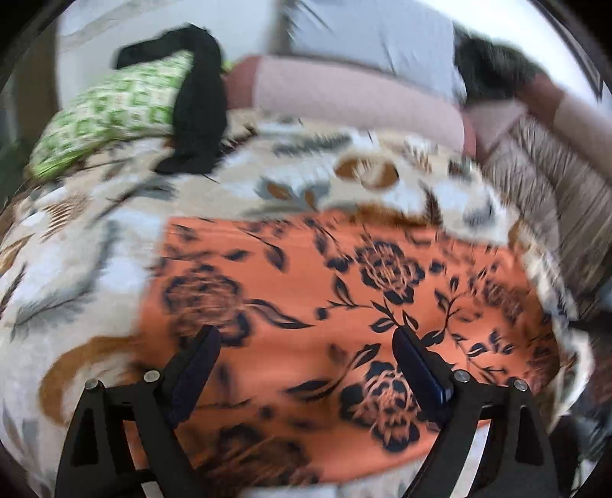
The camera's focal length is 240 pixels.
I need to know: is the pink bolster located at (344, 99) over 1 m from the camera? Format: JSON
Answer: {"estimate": false}
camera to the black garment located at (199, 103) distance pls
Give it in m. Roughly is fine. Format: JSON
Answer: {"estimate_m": 0.34}
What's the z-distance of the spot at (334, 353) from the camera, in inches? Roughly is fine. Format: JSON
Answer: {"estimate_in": 6}
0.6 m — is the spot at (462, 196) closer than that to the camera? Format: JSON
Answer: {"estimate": true}
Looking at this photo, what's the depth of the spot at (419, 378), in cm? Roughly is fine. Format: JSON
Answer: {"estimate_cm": 8}
